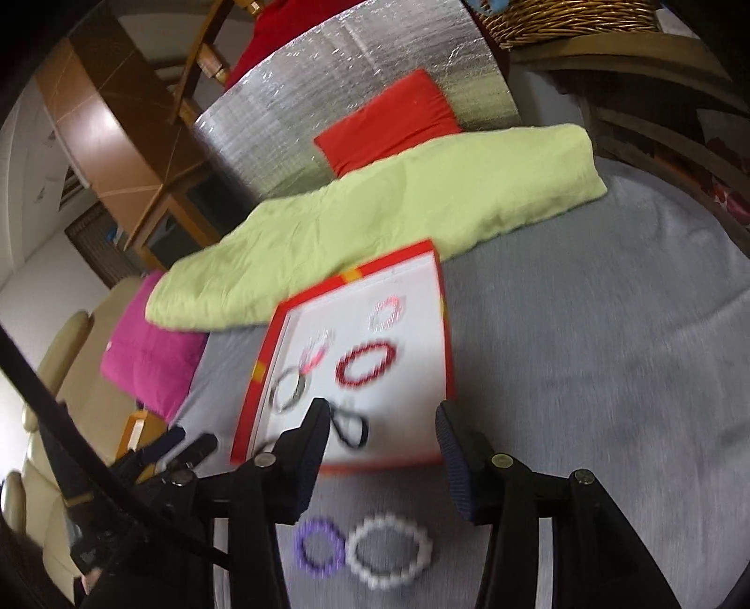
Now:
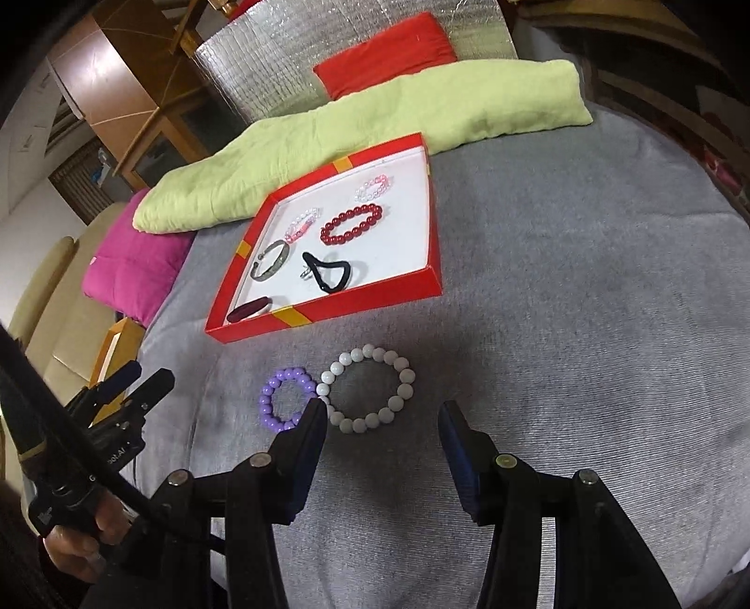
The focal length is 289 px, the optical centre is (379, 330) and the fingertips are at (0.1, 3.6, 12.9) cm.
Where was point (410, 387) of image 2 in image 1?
[428, 558]
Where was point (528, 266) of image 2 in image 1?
[545, 425]
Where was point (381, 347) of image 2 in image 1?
[402, 516]
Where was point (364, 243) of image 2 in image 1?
[381, 392]
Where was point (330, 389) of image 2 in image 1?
[357, 547]
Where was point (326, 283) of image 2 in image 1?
[346, 439]
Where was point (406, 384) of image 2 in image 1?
[424, 556]
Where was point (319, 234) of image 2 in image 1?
[334, 371]
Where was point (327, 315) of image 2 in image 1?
[349, 472]
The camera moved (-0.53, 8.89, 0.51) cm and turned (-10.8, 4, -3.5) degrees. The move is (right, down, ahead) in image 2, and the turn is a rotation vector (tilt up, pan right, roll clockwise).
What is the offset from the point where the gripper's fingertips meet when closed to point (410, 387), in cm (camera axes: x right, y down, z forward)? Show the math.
Match in image 1: (428, 558)
Lens distortion: too large to triangulate
Estimated depth ≈ 17.2 cm
Right of the camera = (x - centre x) * depth / focal length = (410 - 379) * 17.2 / 289 = 1.8 cm
Down from the camera = (y - centre y) * depth / focal length = (387 - 330) * 17.2 / 289 = 3.4 cm
From the fingertips = (right, down, depth) - fingertips = (1.8, 3.4, 17.2) - (0.1, 3.6, 12.9) = (1.7, -0.2, 4.3) cm
If I closed now, would that point be between the fingertips? no
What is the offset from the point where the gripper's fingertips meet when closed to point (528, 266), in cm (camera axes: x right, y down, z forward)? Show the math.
Match in image 1: (545, 425)
Lens distortion: too large to triangulate
Estimated depth ≈ 18.9 cm
Right of the camera ≈ 10.9 cm
Down from the camera ≈ -4.7 cm
From the fingertips = (right, down, depth) - fingertips = (10.9, -4.7, 18.9) - (0.1, 3.6, 12.9) = (10.8, -8.3, 6.0) cm
If I closed now, would that point be between the fingertips? no
